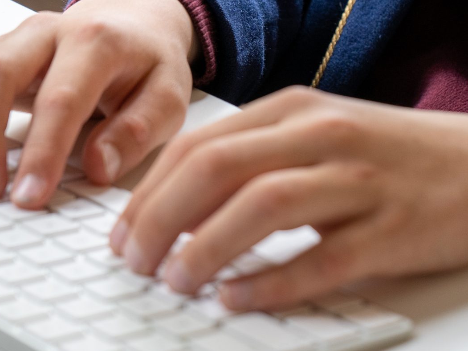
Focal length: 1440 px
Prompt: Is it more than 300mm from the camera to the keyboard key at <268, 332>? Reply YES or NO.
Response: YES.

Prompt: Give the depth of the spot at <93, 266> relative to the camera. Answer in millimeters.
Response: 492mm.

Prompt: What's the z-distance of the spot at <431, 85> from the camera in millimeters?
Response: 835mm.

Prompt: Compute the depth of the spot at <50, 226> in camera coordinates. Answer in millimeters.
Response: 516mm.

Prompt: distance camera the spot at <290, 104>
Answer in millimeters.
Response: 512mm.

